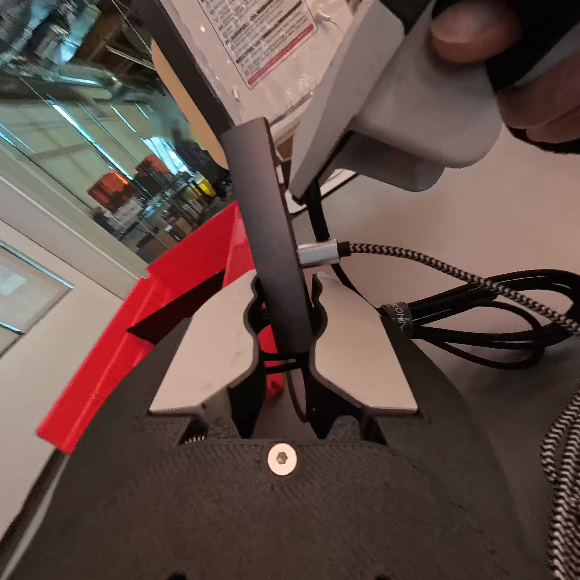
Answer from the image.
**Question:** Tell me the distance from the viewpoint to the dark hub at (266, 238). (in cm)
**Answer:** 11.1 cm

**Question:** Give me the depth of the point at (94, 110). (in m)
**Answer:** 4.784 m

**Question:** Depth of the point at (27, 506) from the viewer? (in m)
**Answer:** 1.682 m

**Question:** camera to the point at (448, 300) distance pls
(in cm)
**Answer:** 13.2 cm

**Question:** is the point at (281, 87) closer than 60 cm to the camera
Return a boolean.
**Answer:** true

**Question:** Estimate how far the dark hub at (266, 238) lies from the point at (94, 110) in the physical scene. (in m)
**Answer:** 6.989 m

